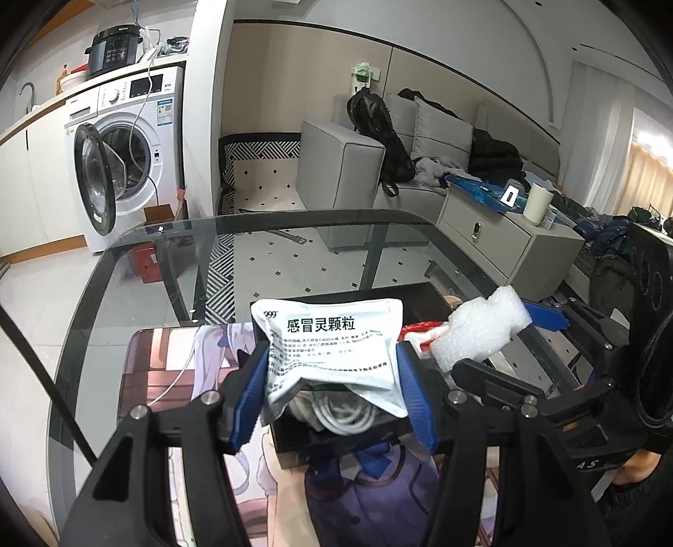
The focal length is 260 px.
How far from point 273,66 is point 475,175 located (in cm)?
147.2

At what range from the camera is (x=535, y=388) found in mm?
90

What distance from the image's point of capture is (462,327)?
14.1 cm

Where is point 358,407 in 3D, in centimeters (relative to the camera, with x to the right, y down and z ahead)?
(1.4, 7.4, 13.8)

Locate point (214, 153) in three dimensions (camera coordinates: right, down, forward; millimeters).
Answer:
(-596, -624, 1067)

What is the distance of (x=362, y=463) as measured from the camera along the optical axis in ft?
0.57

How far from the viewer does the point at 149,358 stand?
0.21 m

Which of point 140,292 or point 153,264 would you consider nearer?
point 140,292

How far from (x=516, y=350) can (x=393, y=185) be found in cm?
91.6

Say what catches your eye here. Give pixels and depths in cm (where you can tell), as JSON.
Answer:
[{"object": "white medicine pouch", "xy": [332, 349], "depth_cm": 12.4}, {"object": "low cabinet", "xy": [504, 244], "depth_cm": 72.0}, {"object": "washing machine", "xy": [122, 155]}, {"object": "glass table", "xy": [126, 273]}, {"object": "illustrated mat", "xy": [168, 362], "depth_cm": 21.4}, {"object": "black open box", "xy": [336, 442], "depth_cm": 13.0}]

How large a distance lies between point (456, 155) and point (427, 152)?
0.21m

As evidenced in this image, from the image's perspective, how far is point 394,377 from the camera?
0.353ft

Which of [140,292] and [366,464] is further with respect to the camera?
[140,292]

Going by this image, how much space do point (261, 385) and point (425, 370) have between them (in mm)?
66

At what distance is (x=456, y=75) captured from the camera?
1.39 meters

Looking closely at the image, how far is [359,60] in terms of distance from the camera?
1222 millimetres

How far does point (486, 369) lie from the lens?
4.40 inches

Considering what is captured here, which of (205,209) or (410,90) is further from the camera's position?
(410,90)
